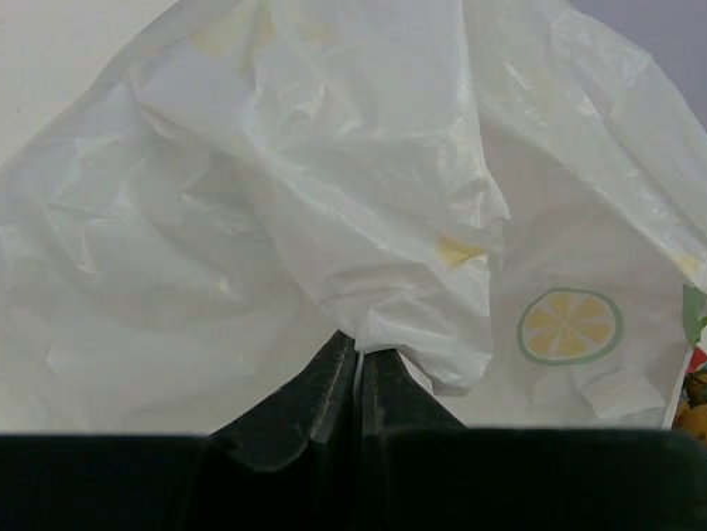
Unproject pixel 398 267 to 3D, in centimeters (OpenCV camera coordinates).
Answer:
(1.0, 0.1, 11.9)

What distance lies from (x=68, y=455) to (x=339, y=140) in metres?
0.10

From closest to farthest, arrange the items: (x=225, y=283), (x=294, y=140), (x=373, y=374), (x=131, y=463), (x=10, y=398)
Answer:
1. (x=131, y=463)
2. (x=373, y=374)
3. (x=294, y=140)
4. (x=225, y=283)
5. (x=10, y=398)

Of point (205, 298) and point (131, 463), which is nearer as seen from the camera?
point (131, 463)

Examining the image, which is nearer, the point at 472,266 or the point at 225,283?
the point at 472,266

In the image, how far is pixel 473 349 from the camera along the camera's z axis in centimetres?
12.0

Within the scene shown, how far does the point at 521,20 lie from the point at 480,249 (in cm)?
12.2

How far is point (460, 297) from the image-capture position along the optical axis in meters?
0.12

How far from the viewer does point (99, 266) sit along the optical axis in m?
0.20

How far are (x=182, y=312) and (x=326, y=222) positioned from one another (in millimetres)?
101

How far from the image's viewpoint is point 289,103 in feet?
0.45

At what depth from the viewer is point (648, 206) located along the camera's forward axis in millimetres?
204

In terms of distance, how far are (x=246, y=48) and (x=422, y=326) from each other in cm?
8.7

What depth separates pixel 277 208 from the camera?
129 mm

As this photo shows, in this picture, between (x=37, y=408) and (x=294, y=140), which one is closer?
(x=294, y=140)

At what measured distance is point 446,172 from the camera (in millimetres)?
120

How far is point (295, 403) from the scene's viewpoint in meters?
0.09

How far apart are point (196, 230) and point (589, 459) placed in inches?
6.61

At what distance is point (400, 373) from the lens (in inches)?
4.23

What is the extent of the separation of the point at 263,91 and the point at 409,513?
12.4 cm

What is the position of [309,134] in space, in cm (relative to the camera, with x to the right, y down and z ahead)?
(-1.0, -3.1, 13.1)

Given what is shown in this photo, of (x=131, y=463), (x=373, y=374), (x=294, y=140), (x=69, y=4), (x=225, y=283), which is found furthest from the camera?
(x=69, y=4)

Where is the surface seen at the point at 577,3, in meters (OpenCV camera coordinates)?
(0.259, -0.302, 0.626)
